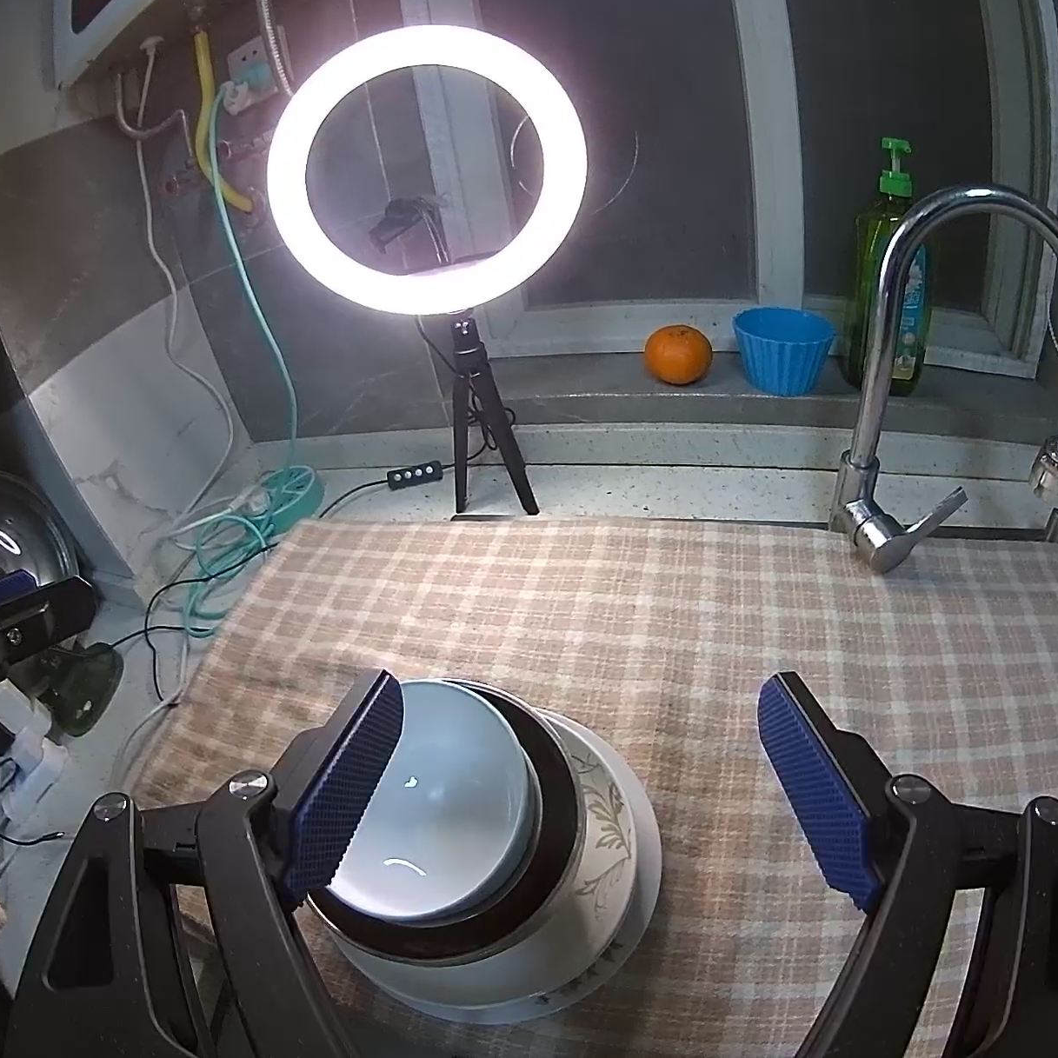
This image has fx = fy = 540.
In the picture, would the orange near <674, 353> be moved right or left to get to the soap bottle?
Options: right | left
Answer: right
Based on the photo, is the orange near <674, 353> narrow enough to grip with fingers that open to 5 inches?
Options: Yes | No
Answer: Yes
